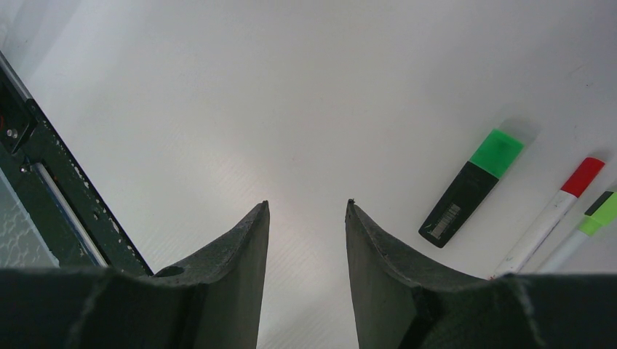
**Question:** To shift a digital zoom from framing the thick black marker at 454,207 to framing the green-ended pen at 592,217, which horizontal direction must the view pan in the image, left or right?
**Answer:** right

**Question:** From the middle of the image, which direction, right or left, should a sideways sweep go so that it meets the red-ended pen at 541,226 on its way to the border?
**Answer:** right

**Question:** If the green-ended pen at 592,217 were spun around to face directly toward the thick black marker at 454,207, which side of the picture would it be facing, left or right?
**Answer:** left

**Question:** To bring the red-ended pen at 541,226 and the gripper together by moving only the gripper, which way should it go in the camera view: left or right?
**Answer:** right

